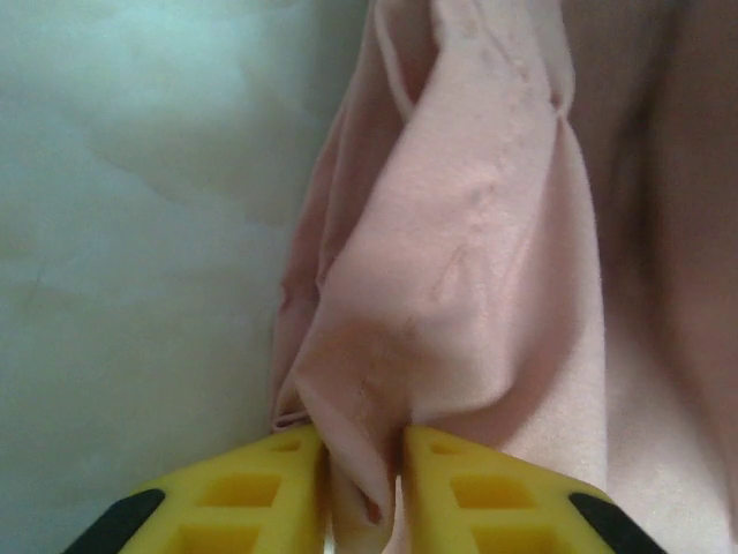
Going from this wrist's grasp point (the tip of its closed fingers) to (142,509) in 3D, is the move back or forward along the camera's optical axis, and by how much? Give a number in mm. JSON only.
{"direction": "back", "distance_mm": 34}

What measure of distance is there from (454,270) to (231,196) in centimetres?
4.5

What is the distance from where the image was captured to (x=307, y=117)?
0.303 ft

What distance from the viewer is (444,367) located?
0.090m

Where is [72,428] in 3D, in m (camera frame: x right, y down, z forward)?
(-0.046, 0.023, 0.071)

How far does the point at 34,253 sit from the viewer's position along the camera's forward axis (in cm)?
6.7

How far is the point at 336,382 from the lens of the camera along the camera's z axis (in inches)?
3.42

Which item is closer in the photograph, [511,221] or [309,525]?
[309,525]

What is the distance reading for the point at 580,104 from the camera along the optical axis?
0.413 ft

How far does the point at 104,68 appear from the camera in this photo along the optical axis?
0.071 metres

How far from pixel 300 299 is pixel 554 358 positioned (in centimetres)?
5.8

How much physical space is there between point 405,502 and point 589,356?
5.4 cm

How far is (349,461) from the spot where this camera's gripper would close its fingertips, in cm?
1.2

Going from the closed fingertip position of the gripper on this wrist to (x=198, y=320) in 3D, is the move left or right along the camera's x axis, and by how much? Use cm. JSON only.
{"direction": "left", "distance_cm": 3.0}

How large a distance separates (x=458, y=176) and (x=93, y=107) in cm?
6.3

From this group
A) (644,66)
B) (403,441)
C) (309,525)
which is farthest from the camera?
(644,66)

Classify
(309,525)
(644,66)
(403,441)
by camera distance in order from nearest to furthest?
(309,525) → (403,441) → (644,66)

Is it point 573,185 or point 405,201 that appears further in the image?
point 573,185

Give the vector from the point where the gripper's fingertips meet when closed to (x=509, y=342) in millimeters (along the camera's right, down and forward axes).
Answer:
(32, -21, 6)

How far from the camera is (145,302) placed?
0.076 metres

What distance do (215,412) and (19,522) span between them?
0.032 metres

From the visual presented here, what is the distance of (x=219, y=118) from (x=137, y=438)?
5.8cm

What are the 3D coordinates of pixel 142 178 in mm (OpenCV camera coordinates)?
(-37, -17, 75)

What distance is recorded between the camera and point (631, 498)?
131 millimetres

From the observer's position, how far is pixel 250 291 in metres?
0.087

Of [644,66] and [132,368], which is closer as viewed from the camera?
[132,368]

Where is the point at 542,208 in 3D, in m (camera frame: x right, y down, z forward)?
(0.041, -0.016, 0.102)
